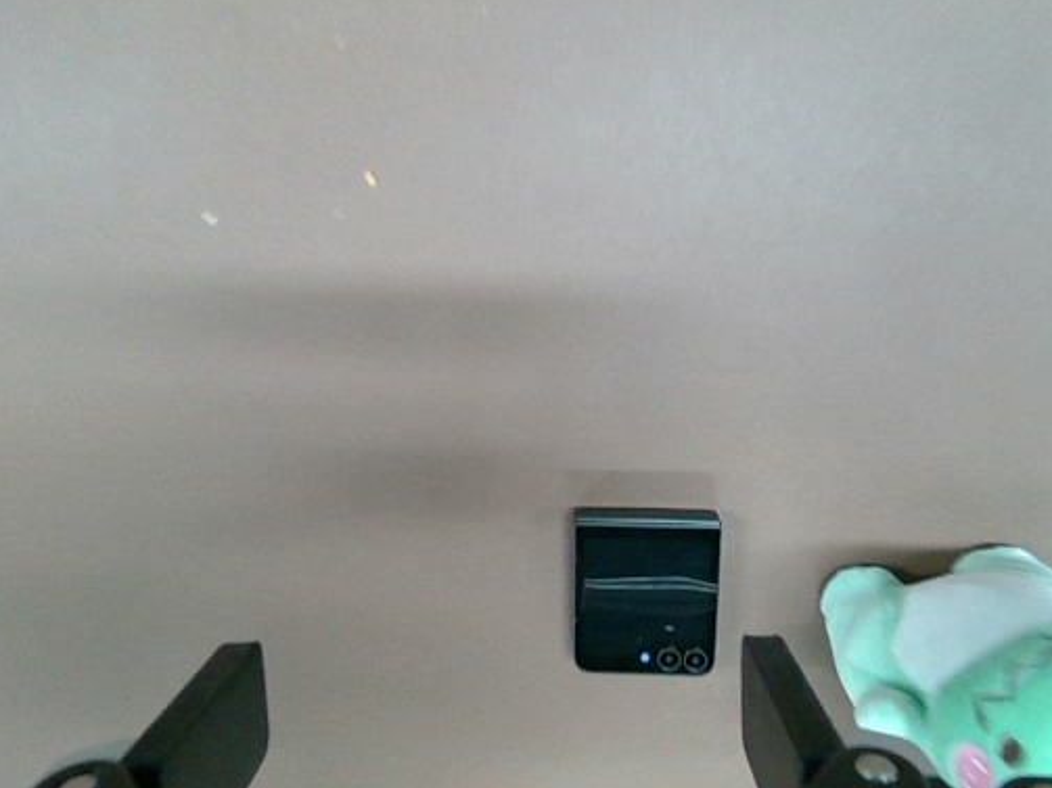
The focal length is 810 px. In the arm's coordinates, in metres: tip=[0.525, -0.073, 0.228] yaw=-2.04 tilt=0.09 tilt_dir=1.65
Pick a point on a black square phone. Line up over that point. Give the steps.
Black square phone: pixel (647, 563)
Going straight down, the gripper lands at: (566, 406)
Gap right in the image ≈ 0.039 m
Gap up in the image ≈ -0.074 m
Image right, in the arm's axes = (cos(yaw), sin(yaw)) = (cos(-2.04), sin(-2.04)) = (-0.452, -0.892)
Image up, in the arm's axes = (-sin(yaw), cos(yaw)) = (0.892, -0.452)
Move = gap right × image right + gap up × image up = 0.039 × (-0.452, -0.892) + (-0.074) × (0.892, -0.452) = (-0.084, -0.001) m
Target = tip + move = (0.525, -0.073) + (-0.084, -0.001) = (0.441, -0.074) m
Distance to move = √((-0.084)² + (-0.001)²) = 0.084 m
Lined up before moving (within 0.02 m)? 0.084 ≥ 0.02, so no
